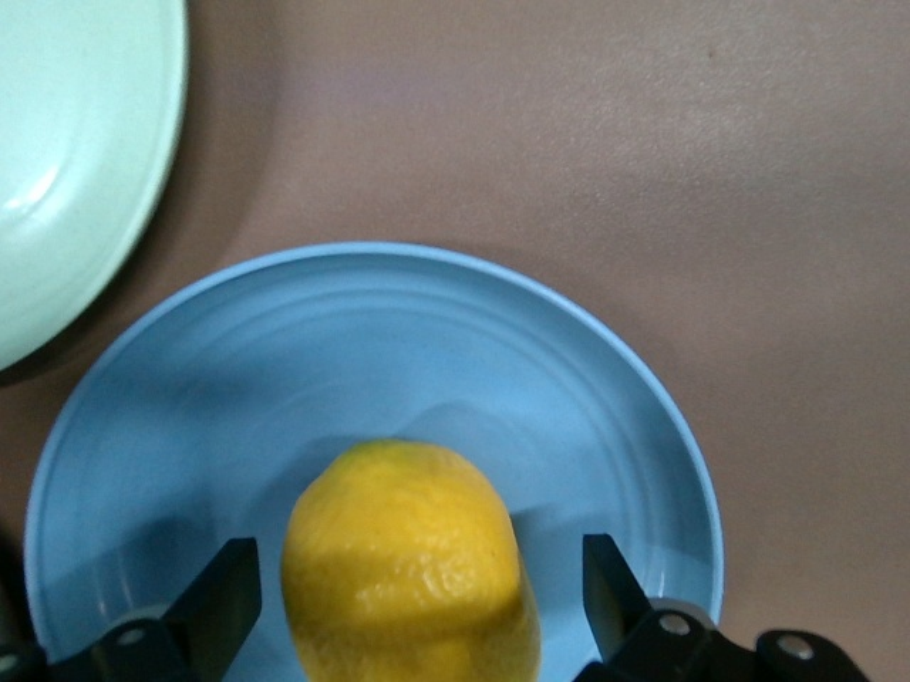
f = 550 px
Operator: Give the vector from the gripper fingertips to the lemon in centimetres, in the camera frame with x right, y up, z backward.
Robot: [-0.1, 0.6, 4.3]
